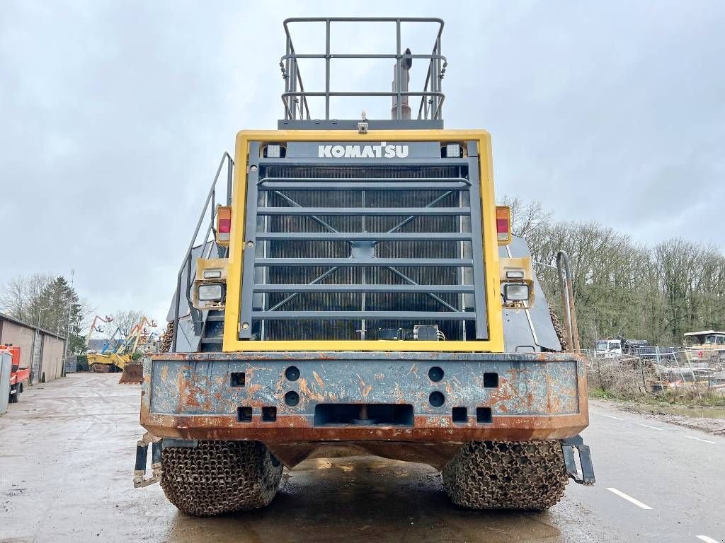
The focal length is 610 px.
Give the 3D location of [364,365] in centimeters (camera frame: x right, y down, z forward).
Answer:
(1, 52, 336)

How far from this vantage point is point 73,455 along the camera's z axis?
8203 millimetres

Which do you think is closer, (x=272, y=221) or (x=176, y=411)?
(x=176, y=411)

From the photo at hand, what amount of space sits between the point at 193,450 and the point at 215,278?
3.86 feet

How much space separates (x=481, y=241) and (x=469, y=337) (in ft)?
2.05

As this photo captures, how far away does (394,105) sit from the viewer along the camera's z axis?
6.16 m

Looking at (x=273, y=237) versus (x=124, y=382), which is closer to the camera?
(x=273, y=237)

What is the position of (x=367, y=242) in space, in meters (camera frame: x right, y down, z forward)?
(0.03, -0.19, 3.98)

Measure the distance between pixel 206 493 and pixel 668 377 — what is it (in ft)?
56.0

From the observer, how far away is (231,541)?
4043mm

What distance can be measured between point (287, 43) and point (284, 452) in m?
3.57

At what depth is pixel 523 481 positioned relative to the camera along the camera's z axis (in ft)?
13.7

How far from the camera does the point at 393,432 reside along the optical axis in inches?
132

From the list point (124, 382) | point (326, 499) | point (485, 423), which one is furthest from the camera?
point (124, 382)

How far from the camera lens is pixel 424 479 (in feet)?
19.6

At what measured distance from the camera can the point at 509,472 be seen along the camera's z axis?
4.16 m

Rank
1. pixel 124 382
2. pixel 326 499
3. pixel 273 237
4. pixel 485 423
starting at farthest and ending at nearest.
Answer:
pixel 124 382, pixel 326 499, pixel 273 237, pixel 485 423

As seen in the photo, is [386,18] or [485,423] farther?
[386,18]

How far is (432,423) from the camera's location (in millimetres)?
3299

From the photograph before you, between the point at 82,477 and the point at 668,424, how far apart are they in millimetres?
10275

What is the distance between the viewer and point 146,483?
12.3 feet

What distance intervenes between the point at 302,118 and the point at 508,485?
154 inches

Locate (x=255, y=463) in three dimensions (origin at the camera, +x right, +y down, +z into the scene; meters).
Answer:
(-0.77, 1.37, 4.35)
